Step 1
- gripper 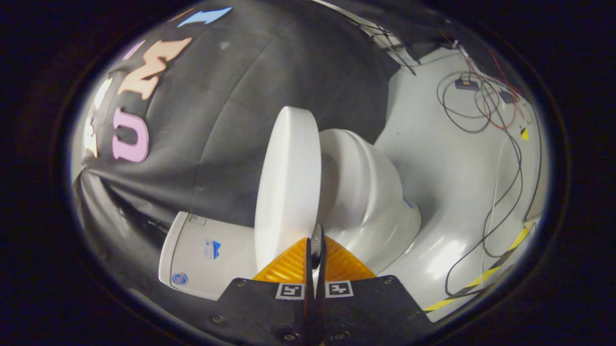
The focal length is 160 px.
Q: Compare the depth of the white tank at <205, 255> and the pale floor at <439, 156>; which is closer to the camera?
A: white tank
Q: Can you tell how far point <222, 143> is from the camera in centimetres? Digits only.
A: 59.2
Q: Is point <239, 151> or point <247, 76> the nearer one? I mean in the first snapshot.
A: point <247, 76>
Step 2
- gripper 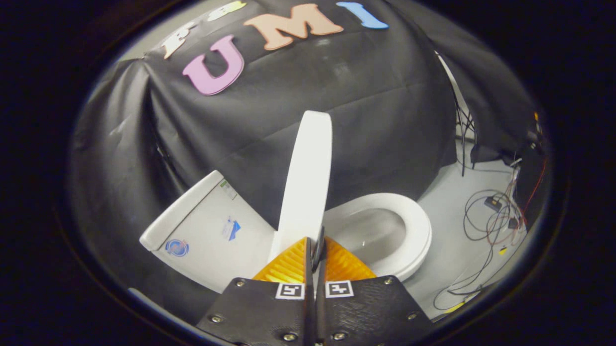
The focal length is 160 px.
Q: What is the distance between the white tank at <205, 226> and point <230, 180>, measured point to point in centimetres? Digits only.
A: 47.7
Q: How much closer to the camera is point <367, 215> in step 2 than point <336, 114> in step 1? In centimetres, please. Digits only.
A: 21.1
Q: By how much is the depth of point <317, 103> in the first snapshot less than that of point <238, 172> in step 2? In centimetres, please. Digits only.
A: 12.9
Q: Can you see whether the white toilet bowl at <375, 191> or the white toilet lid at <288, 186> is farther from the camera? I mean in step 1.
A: white toilet bowl
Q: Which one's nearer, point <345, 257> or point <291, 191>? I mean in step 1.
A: point <345, 257>
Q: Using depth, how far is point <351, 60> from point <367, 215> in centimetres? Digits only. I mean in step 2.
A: 66.9
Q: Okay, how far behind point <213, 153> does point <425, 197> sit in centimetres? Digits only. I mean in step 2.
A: 11.5
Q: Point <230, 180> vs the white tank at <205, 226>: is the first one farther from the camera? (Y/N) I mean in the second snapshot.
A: Y
